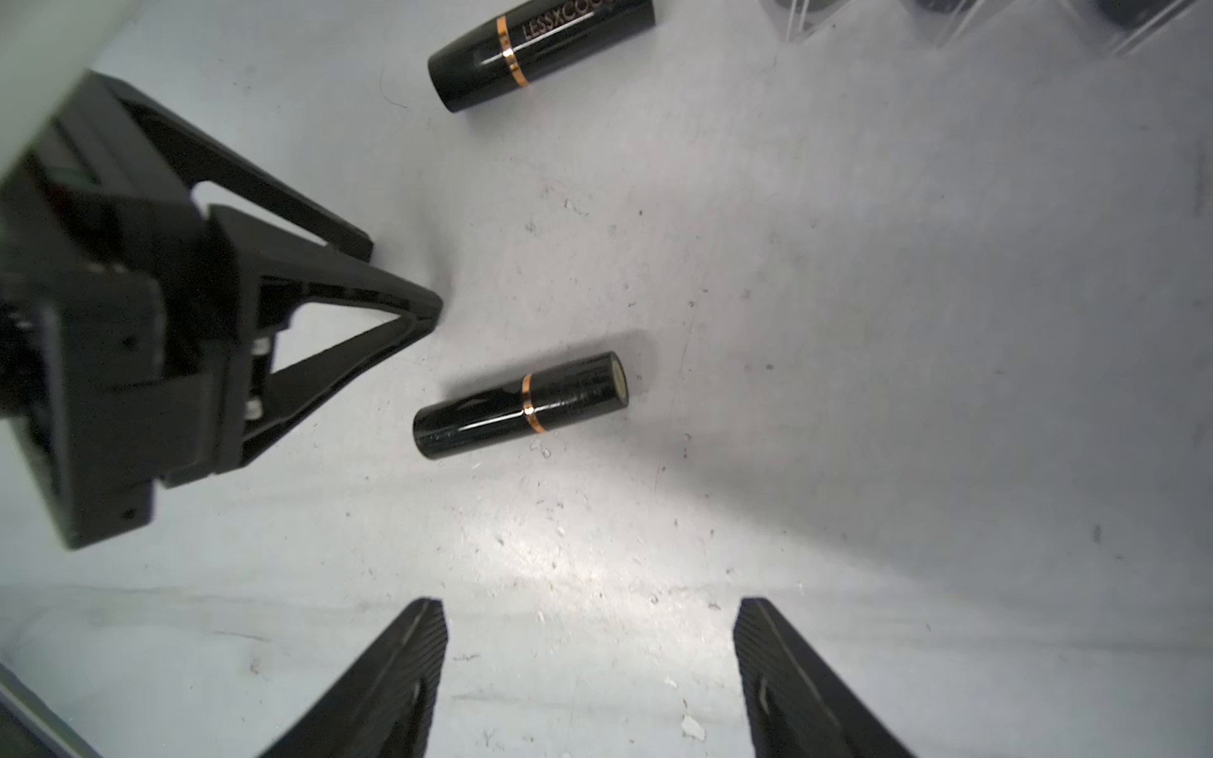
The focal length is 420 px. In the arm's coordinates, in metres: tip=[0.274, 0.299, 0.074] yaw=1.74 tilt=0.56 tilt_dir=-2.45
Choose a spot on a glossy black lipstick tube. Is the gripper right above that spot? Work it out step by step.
Glossy black lipstick tube: at (579, 390)
Where the gripper would land: (640, 534)
Gap right in the image: about -0.015 m
Gap up in the image: about 0.048 m
Image right, in the arm's axes = (cos(yaw), sin(yaw)) = (cos(1.74), sin(1.74)) = (-0.168, 0.986)
Image up, in the arm's axes = (-sin(yaw), cos(yaw)) = (-0.986, -0.168)
Move = gap right * image right + gap up * image up = -0.015 * (-0.168, 0.986) + 0.048 * (-0.986, -0.168) = (-0.045, -0.023) m
Target = tip + move = (0.274, 0.299) + (-0.045, -0.023) = (0.229, 0.276) m
Length of the move = sqrt((-0.045)^2 + (-0.023)^2) = 0.051 m
Lined up (within 0.02 m)? 0.051 >= 0.02, so no
